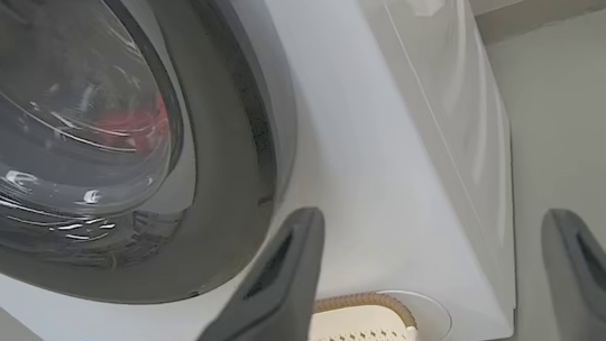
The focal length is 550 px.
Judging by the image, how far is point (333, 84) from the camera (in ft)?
1.344

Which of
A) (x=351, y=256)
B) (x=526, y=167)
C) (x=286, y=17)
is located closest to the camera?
(x=286, y=17)

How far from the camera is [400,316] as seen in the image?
505mm

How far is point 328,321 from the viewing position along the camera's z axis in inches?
22.89

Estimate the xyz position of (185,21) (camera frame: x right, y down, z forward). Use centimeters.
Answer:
(-7.1, -9.2, 35.3)

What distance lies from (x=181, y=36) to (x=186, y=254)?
226mm

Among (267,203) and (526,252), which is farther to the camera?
(526,252)

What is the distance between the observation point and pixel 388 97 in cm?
40.3

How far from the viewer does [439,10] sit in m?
0.547

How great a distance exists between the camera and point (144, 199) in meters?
0.550

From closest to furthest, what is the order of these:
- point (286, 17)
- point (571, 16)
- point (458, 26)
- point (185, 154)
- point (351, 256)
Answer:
1. point (286, 17)
2. point (185, 154)
3. point (351, 256)
4. point (458, 26)
5. point (571, 16)

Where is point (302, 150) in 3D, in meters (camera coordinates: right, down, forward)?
(0.001, -0.016, 0.461)

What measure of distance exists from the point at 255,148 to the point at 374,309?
0.233m

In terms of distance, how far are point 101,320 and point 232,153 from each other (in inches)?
15.71

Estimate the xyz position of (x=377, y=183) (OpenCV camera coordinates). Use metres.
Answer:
(0.063, 0.011, 0.463)

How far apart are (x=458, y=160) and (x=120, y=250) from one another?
1.077 feet

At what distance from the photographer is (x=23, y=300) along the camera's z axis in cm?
73.4

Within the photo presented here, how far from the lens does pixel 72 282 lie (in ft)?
1.983

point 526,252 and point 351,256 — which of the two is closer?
point 351,256

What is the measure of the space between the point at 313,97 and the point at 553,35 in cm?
76.0

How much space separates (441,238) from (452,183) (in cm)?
5.2

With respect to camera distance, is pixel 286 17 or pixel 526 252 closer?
pixel 286 17

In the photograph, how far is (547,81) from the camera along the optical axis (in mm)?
884
